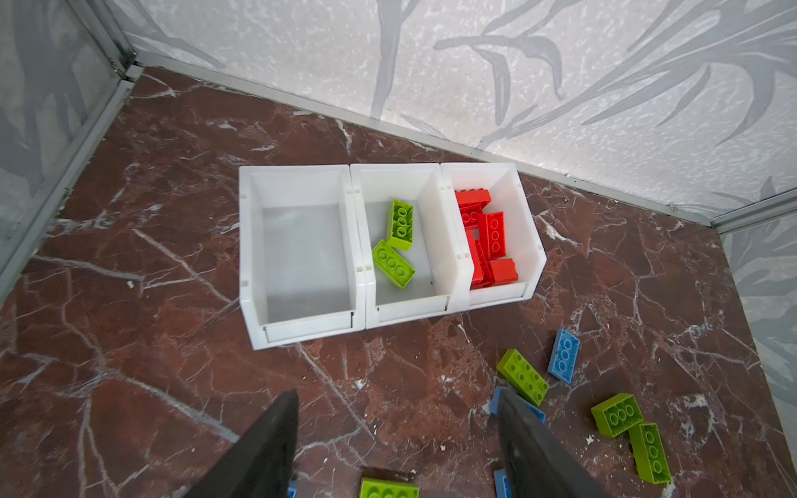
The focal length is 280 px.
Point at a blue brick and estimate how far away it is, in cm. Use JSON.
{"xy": [565, 346], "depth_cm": 41.6}
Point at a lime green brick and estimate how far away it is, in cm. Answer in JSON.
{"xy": [399, 216], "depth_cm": 39.2}
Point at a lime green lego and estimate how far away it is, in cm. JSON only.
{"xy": [516, 369], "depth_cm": 37.2}
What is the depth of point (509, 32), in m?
0.362
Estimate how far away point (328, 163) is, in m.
0.425
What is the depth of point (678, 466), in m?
0.408
